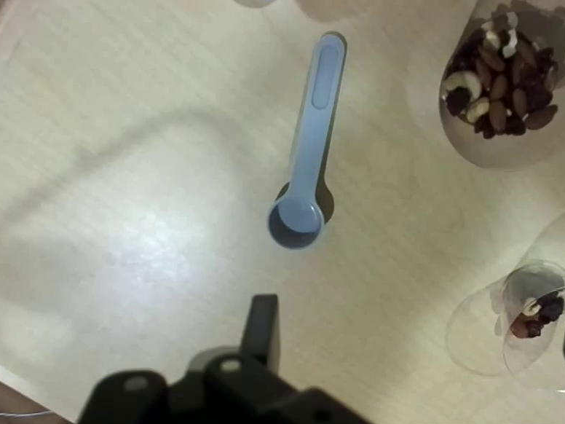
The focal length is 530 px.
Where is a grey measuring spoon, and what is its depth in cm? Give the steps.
Pixel: (295, 217)
Endpoints: (289, 247), (344, 41)
Size in the image = sqrt((344 - 289)^2 + (247 - 41)^2) = 213 px
Real size ≈ 14.5 cm
Distance from the camera = focal length * real size / size in the image = 530 * 14.5 / 213 = 36.1 cm
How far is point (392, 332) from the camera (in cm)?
44.5
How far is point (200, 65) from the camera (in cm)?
35.4
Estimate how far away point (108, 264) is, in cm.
41.7
